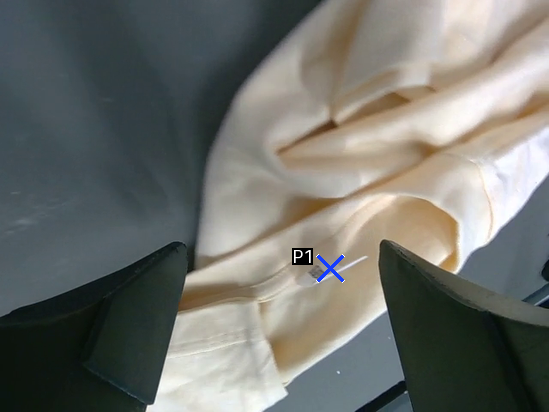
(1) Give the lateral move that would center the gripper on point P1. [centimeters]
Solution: Right by 2.6 centimeters.
